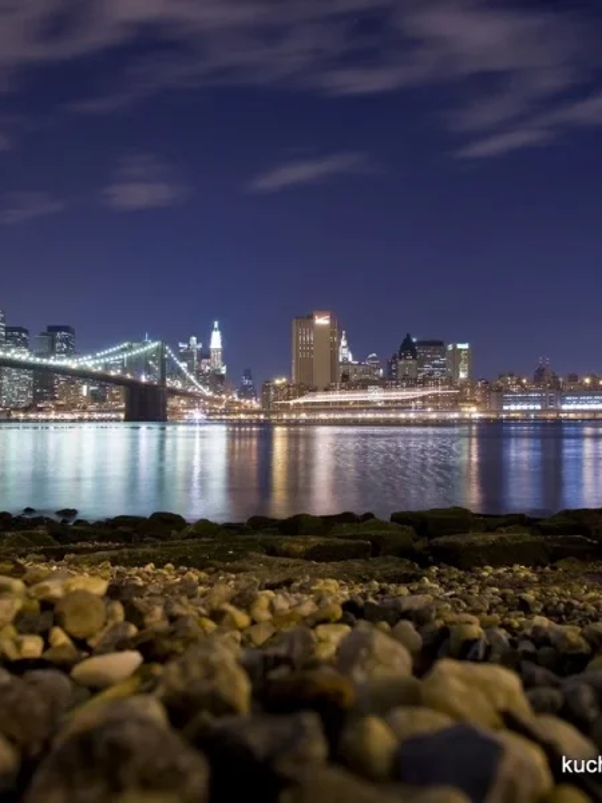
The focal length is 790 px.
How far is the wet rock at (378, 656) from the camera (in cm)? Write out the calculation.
Endpoints: (334, 657), (412, 657)
True size ≈ 26.5 cm
Size in pixels = 412 − 334 = 78 px
Distance from the camera = focal length × true size / size in pixels = 790 × 26.5 / 78 = 268.4 cm
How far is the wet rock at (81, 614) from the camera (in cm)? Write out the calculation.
Endpoints: (54, 614), (107, 614)
True size ≈ 22.0 cm
Size in pixels = 107 − 54 = 53 px
Distance from the camera = focal length × true size / size in pixels = 790 × 22.0 / 53 = 327.9 cm
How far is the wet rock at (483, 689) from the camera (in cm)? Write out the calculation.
Endpoints: (419, 691), (529, 702)
True size ≈ 31.8 cm
Size in pixels = √((529 − 419)² + (702 − 691)²) = 111 px
Distance from the camera = focal length × true size / size in pixels = 790 × 31.8 / 111 = 226.3 cm
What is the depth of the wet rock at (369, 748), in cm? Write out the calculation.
Endpoints: (369, 715), (370, 778)
True size ≈ 15.4 cm
Size in pixels = √((370 − 369)² + (778 − 715)²) = 63 px
Distance from the camera = focal length × true size / size in pixels = 790 × 15.4 / 63 = 193.1 cm
